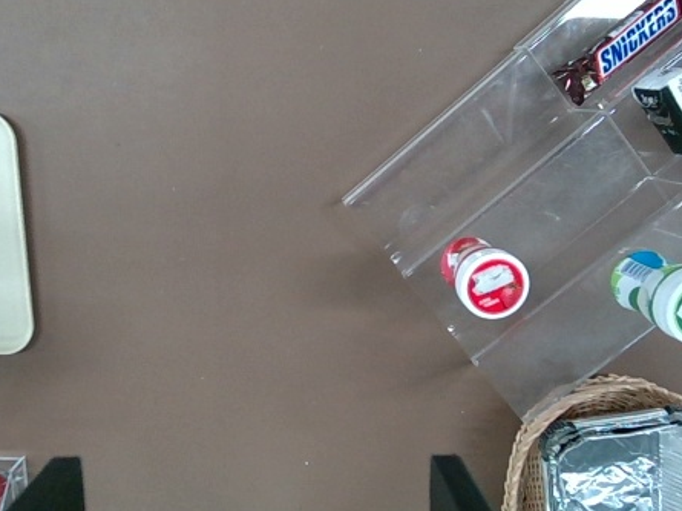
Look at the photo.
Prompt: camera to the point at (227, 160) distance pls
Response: 0.604 m

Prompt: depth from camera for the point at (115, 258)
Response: 0.620 m

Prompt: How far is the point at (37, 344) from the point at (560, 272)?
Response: 0.554 m

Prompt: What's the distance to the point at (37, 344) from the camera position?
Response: 0.637 m

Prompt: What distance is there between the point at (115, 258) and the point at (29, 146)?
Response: 0.139 m

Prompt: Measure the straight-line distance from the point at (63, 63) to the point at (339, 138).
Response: 0.280 m

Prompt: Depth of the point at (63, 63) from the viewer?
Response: 0.578 m

